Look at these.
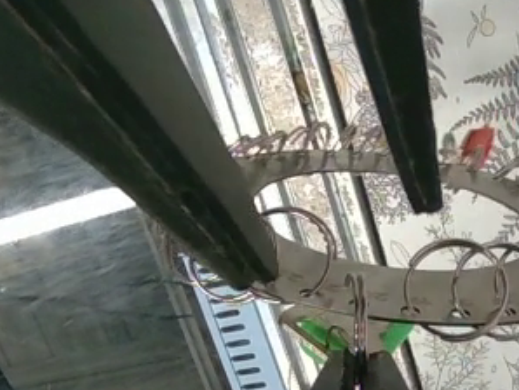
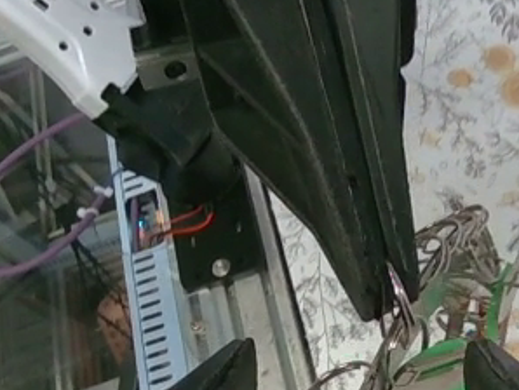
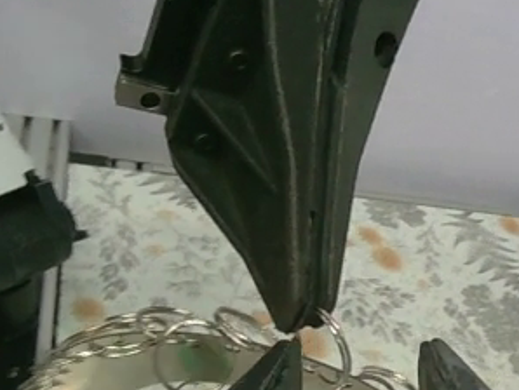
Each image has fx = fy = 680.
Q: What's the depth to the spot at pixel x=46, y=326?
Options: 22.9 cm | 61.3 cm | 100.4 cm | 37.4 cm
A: 61.3 cm
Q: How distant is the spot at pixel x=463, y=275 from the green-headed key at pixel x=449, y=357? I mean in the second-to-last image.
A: 2.1 cm
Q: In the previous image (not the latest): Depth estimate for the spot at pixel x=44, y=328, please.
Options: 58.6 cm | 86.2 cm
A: 58.6 cm
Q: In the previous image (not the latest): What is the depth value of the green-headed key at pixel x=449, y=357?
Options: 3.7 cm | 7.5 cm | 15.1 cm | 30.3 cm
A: 15.1 cm
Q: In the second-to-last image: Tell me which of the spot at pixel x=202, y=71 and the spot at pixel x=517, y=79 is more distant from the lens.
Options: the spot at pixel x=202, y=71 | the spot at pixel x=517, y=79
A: the spot at pixel x=517, y=79
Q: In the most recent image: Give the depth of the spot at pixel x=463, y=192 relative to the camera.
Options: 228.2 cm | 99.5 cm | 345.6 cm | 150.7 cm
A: 99.5 cm
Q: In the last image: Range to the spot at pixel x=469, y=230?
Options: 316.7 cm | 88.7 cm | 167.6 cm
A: 88.7 cm
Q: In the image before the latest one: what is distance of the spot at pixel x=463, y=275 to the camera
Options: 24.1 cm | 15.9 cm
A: 15.9 cm
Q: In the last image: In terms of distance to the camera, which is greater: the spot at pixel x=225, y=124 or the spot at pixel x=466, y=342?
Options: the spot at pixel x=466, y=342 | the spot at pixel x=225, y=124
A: the spot at pixel x=466, y=342
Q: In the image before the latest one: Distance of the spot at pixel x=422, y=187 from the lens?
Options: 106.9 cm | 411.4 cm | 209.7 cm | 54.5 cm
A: 54.5 cm
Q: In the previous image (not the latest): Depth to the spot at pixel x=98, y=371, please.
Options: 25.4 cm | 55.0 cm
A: 55.0 cm
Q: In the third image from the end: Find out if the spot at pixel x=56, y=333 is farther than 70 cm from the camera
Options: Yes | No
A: No
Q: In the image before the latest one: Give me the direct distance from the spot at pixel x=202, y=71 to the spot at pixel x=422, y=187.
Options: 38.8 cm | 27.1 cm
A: 38.8 cm
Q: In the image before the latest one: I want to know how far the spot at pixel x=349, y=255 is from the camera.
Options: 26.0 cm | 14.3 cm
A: 14.3 cm
